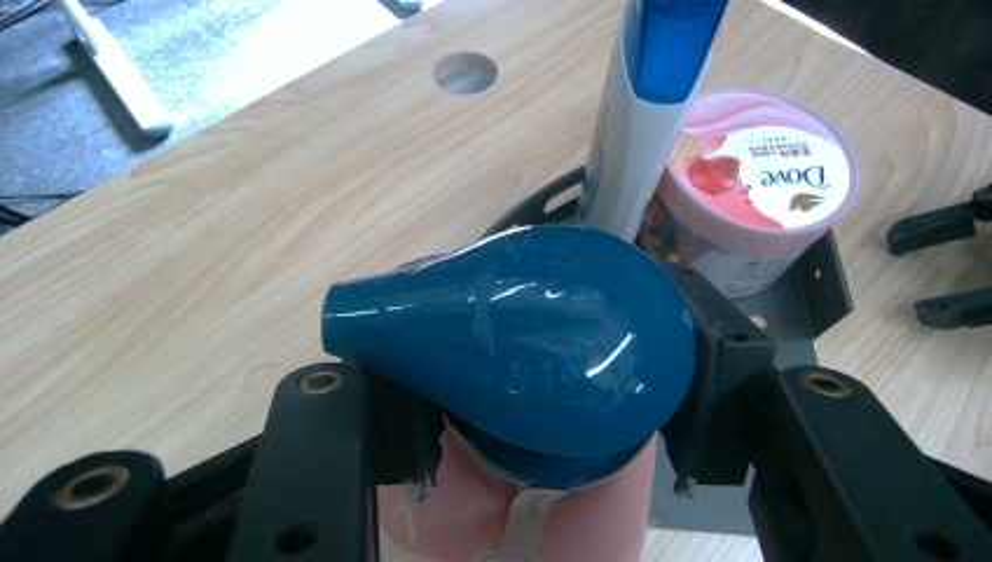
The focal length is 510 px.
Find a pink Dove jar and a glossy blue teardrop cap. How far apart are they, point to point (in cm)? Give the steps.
Pink Dove jar: at (756, 193), depth ~ 24.2 cm
Glossy blue teardrop cap: at (532, 329), depth ~ 7.3 cm
Difference across the image ~ 12.9 cm
Depth difference = 24.2 - 7.3 = 16.9 cm
Total distance = sqrt(difference across the image**2 + depth difference**2) = sqrt(12.9**2 + 16.9**2) = 21.3 cm
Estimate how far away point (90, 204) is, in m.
0.33
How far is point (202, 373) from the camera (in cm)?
27.5
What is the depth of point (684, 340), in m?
0.08
